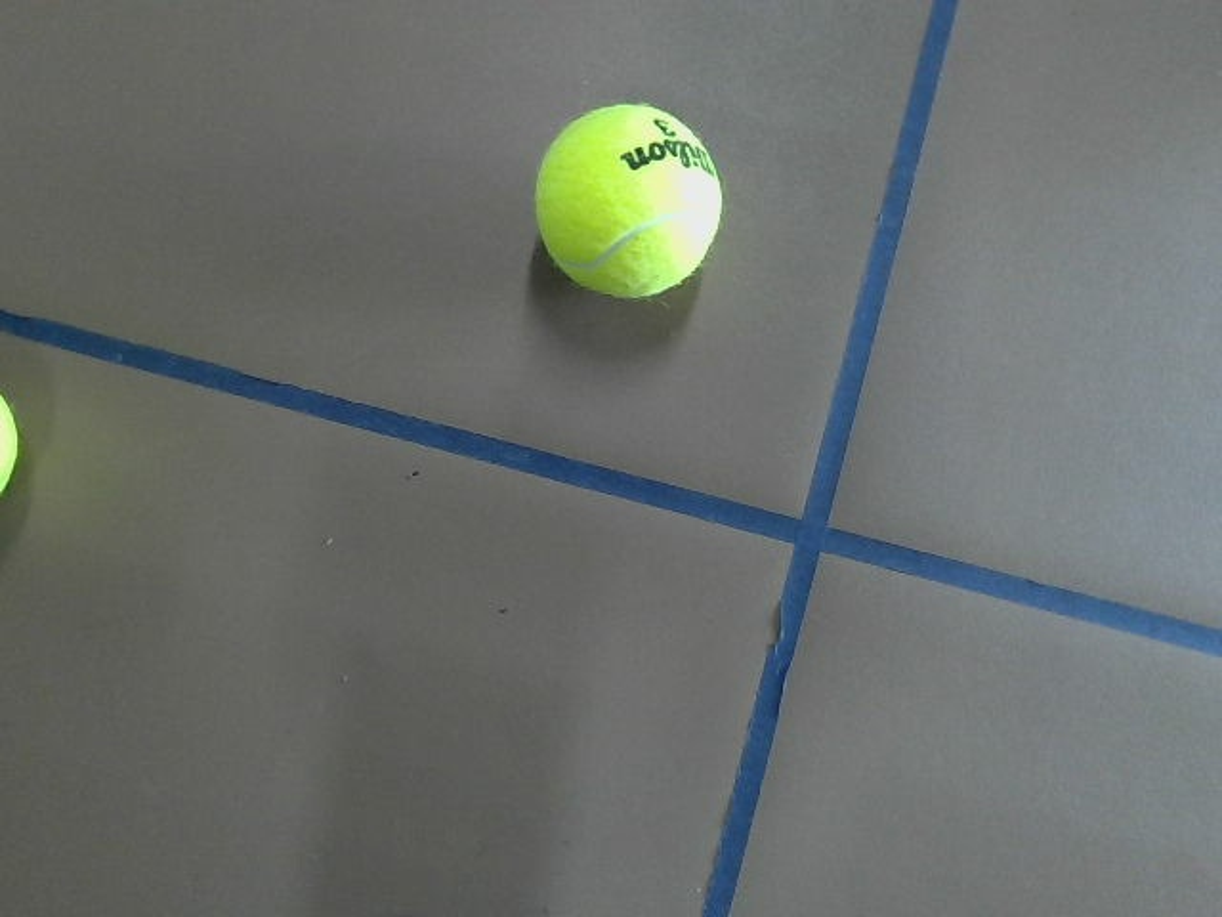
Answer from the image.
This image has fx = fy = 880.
check: width of the ball at x=631, y=186 < 0.15 metres?
1. Yes
2. No

1

